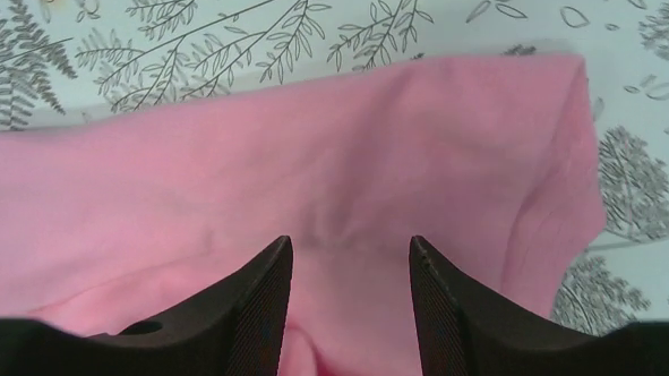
<question>How far past the fingertips, in the pointing direction, is the pink cloth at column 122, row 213 (millimeters)? Digits only.</question>
<answer>37</answer>
<question>Looking at the image, is the pink cloth situated on the gripper's left or right?</question>
<answer>left</answer>
